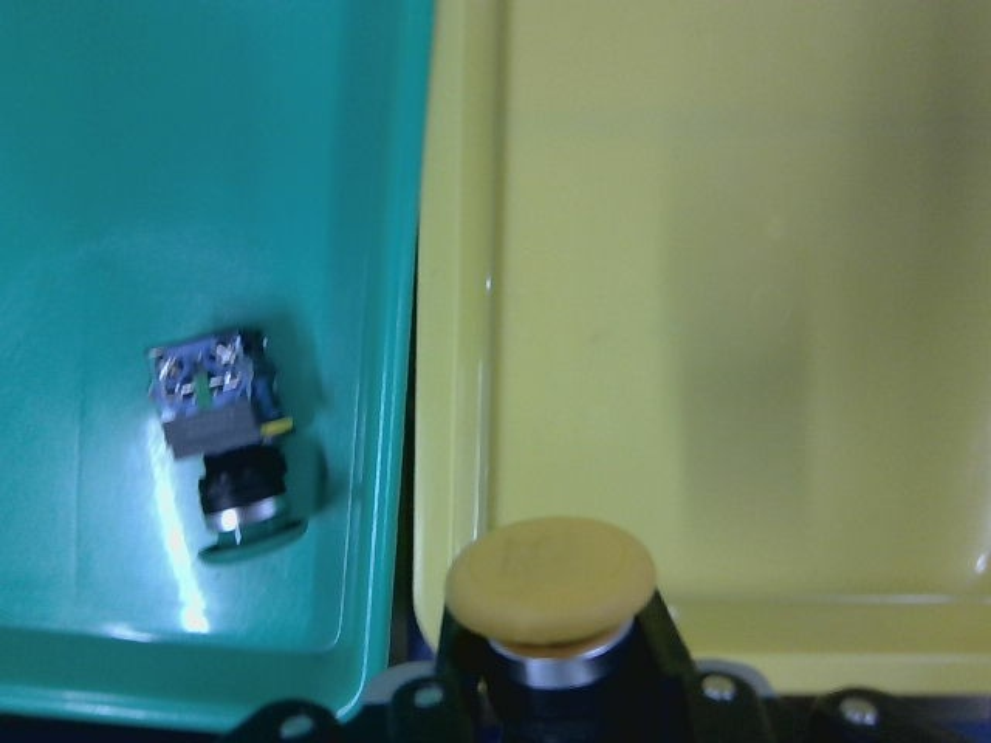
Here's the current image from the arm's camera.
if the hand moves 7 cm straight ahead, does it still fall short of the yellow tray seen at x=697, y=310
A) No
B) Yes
B)
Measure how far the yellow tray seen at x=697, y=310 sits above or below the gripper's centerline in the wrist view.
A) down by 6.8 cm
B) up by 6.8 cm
B)
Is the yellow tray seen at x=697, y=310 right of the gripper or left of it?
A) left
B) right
B)
